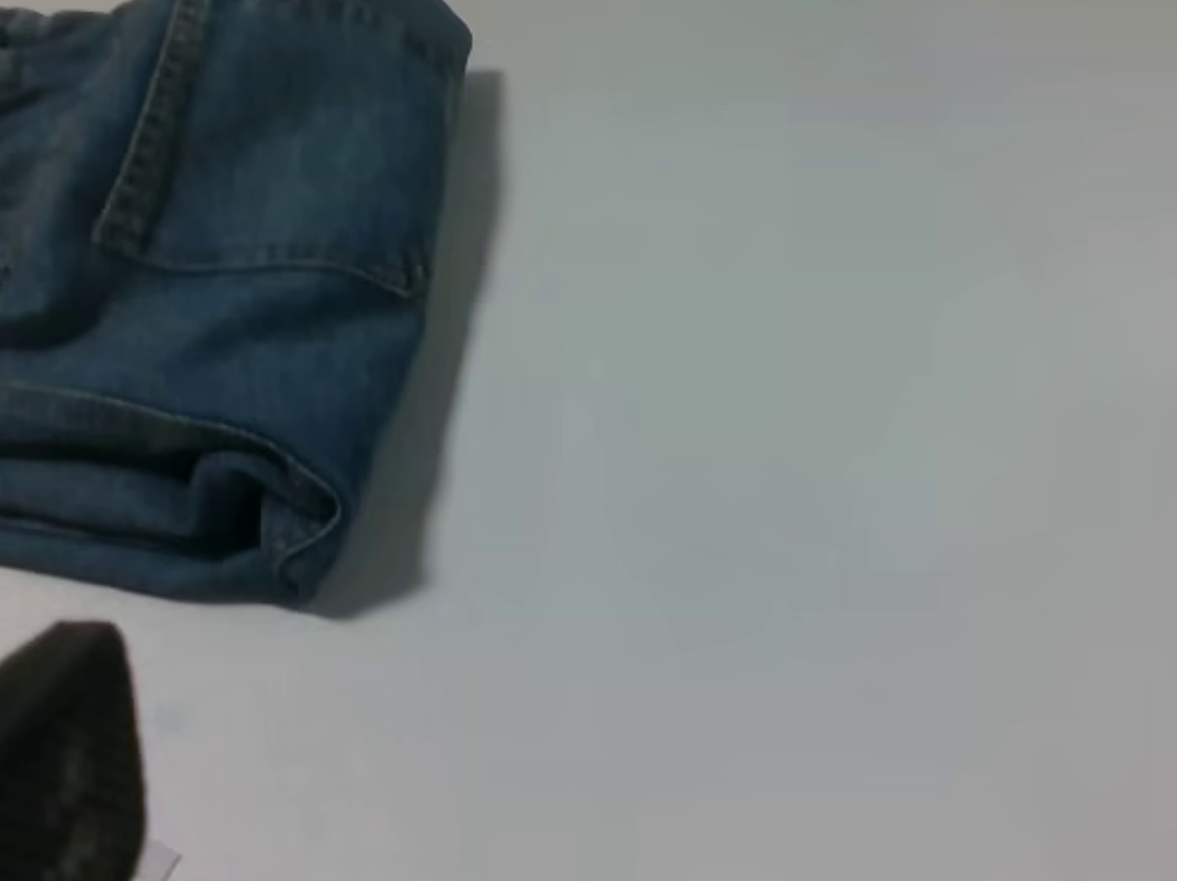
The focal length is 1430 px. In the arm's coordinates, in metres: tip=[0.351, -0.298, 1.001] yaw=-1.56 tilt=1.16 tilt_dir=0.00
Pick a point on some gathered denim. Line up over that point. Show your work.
Gathered denim: at (163, 200)
Spot straight below the gripper: below the image
Error right in the image ≈ -0.146 m
Error up in the image ≈ 0.306 m
Image right, in the arm's axes = (cos(yaw), sin(yaw)) = (cos(-1.56), sin(-1.56)) = (0.011, -1.000)
Image up, in the arm's axes = (-sin(yaw), cos(yaw)) = (1.000, 0.011)
Move = error right × image right + error up × image up = -0.146 × (0.011, -1.000) + 0.306 × (1.000, 0.011) = (0.304, 0.149) m
New position = tip + move = (0.351, -0.298) + (0.304, 0.149) = (0.655, -0.149) m
Length of the move = √(0.304² + 0.149²) = 0.339 m
Lined up already (within 0.02 m)? 0.339 ≥ 0.02, so no
